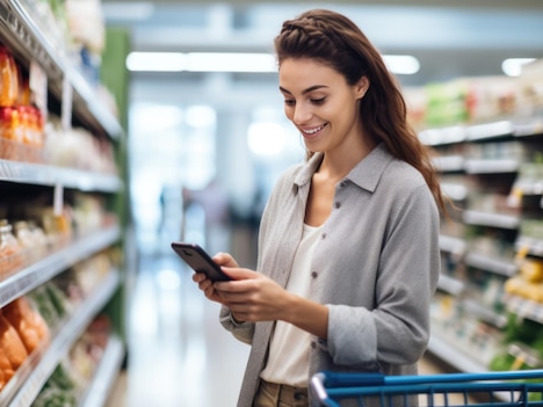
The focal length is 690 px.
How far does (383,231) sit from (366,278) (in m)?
0.12

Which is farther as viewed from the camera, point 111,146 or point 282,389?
point 111,146

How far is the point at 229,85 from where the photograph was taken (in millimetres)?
14635

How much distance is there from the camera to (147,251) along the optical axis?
45.3 feet

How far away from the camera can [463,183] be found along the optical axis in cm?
602

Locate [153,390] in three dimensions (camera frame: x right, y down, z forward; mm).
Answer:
(-849, 1346, 4963)

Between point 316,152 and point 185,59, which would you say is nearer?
point 316,152

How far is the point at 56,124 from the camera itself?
3.39 metres

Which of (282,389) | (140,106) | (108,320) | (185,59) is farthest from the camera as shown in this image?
(140,106)

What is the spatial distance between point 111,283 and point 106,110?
52.3 inches

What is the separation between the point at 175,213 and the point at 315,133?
11585 millimetres

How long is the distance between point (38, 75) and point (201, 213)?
1073cm

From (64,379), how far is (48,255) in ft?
2.33

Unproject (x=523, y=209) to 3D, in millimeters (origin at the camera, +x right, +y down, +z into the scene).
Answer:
(1678, 39, 4597)

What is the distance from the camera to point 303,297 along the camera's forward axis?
162 cm

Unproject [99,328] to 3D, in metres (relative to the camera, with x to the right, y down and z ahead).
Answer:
(-1.23, 0.89, 4.91)

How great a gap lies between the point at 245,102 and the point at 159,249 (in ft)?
11.5

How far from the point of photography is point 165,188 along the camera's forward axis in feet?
41.6

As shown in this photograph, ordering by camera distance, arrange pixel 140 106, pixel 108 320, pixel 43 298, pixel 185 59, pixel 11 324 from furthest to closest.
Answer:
pixel 140 106 > pixel 185 59 > pixel 108 320 > pixel 43 298 > pixel 11 324

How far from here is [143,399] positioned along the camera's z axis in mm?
4717

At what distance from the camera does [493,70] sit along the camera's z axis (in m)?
12.9

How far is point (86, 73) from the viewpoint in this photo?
398 centimetres

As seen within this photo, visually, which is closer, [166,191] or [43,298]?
[43,298]
